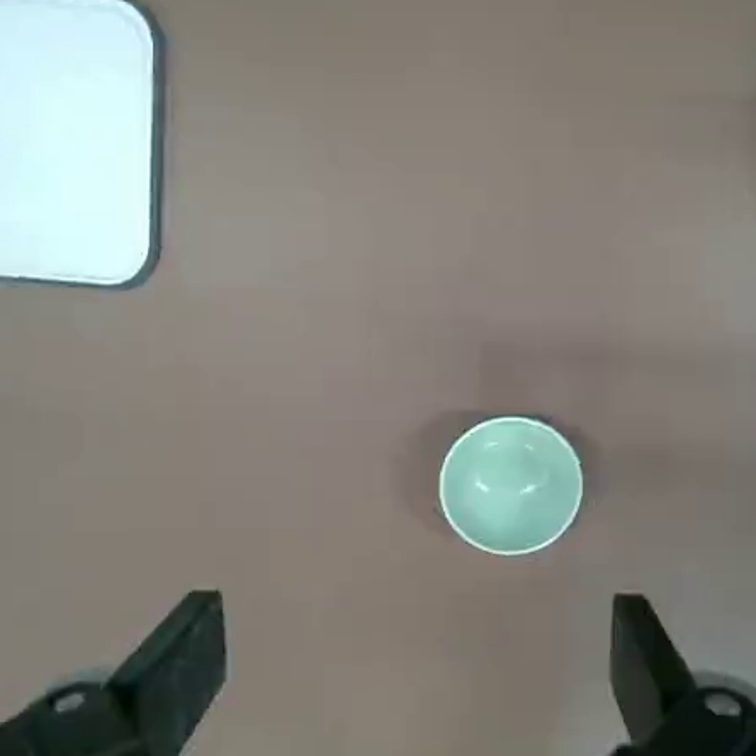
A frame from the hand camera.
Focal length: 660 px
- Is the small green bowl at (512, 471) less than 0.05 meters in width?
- nope
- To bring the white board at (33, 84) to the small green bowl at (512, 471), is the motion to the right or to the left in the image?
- right
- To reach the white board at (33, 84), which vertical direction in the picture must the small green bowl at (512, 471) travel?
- up
